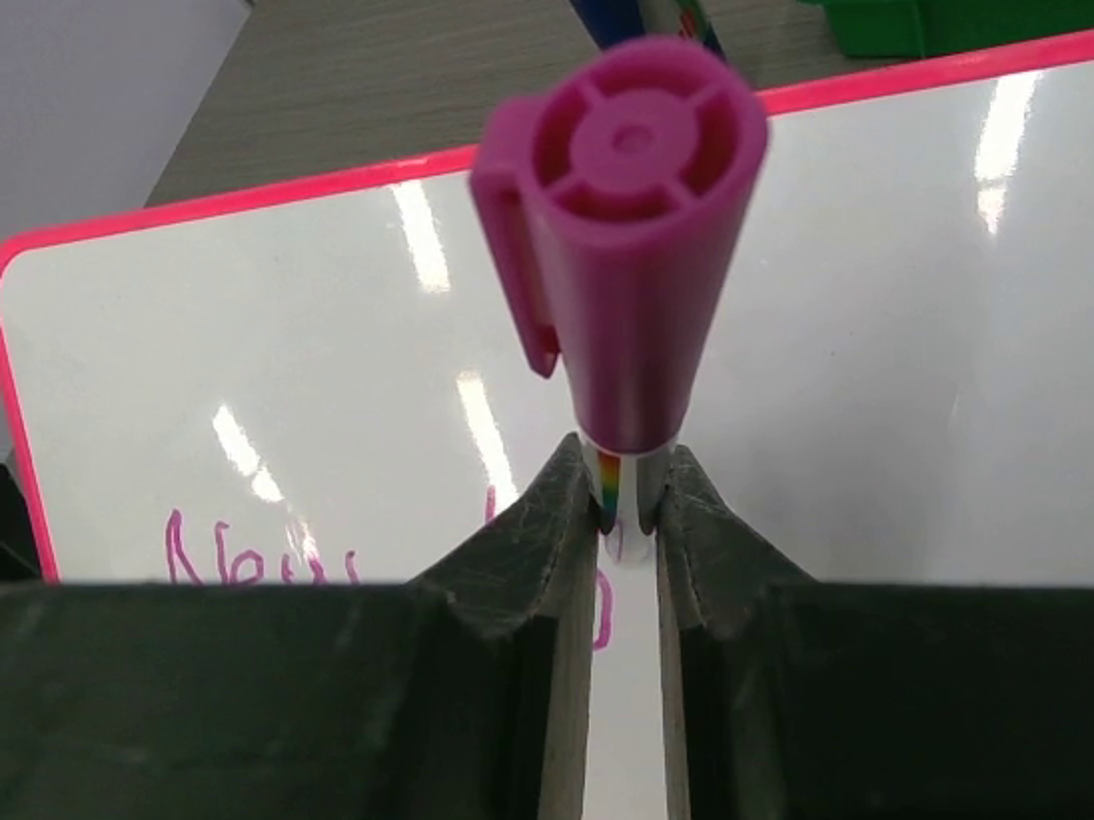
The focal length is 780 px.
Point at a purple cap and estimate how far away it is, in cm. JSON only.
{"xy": [613, 178], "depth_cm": 4.3}
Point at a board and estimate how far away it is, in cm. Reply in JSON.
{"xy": [991, 362], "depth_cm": 16.0}
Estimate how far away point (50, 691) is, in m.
0.031
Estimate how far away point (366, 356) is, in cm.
21.0
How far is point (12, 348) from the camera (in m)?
0.249
